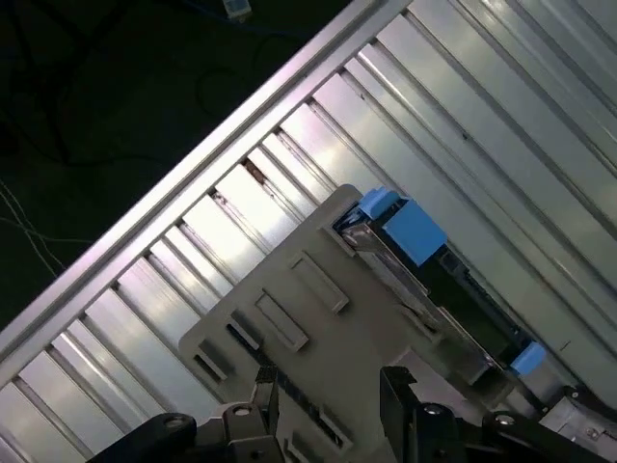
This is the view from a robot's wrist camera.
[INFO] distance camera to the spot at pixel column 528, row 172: 34.4 cm
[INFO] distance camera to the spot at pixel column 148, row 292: 33.8 cm
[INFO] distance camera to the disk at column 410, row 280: 19.5 cm
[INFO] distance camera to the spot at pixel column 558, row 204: 34.4 cm
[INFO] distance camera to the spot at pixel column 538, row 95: 34.6 cm
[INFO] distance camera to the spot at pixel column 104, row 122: 117.3 cm
